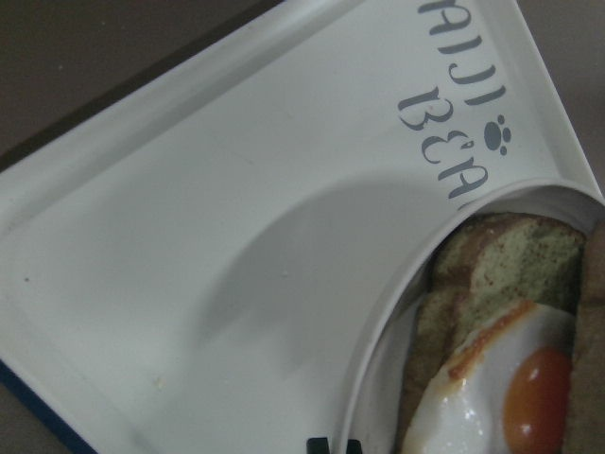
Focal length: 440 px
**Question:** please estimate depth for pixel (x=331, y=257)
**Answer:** Maybe 19.2 cm.

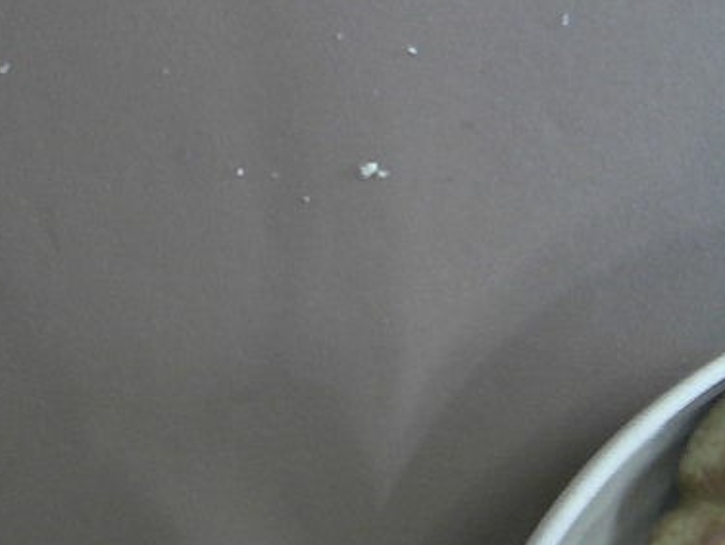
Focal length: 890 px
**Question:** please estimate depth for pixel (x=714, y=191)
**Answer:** Maybe 18.8 cm.

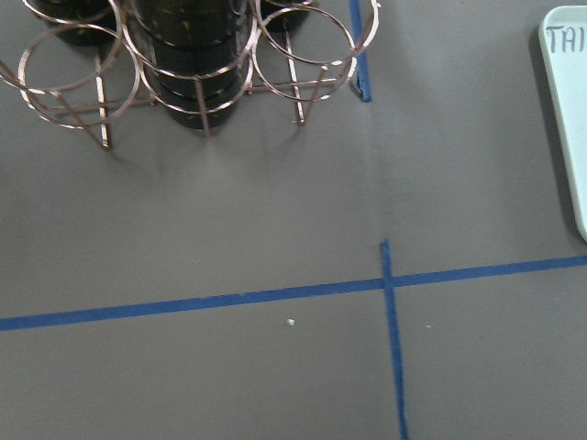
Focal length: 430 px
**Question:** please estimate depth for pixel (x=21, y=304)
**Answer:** Maybe 34.3 cm.

